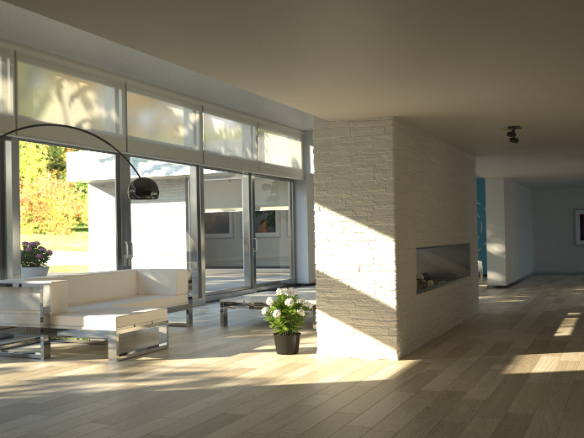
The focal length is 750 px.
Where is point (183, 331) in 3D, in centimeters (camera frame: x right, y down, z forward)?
(-116, 121, 798)

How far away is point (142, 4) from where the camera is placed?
118 inches

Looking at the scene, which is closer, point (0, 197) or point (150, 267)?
point (0, 197)

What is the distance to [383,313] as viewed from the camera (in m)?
5.99

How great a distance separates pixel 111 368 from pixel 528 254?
12353 mm

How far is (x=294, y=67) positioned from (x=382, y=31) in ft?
2.69

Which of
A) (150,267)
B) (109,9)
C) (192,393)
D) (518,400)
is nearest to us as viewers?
(109,9)

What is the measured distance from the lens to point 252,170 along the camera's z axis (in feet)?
41.3

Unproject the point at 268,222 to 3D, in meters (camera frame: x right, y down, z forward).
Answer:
(-0.43, 0.06, 13.72)

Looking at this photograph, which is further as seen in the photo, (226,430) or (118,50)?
(118,50)

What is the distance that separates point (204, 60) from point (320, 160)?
2.38 m

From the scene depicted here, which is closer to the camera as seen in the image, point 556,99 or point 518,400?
point 518,400

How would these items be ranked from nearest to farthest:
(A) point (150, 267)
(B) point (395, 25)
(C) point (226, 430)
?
(B) point (395, 25), (C) point (226, 430), (A) point (150, 267)

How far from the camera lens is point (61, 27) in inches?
282

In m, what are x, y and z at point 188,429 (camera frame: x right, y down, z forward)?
(-0.55, 1.11, 3.94)

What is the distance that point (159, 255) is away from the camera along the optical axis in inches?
399

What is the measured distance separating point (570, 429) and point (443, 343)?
3002 millimetres

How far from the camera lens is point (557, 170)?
38.5 feet

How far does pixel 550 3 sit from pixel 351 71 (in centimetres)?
140

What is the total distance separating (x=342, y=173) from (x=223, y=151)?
579 cm

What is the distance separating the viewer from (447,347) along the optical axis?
6554mm

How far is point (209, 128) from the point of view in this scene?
11.3 metres

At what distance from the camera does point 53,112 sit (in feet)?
26.9
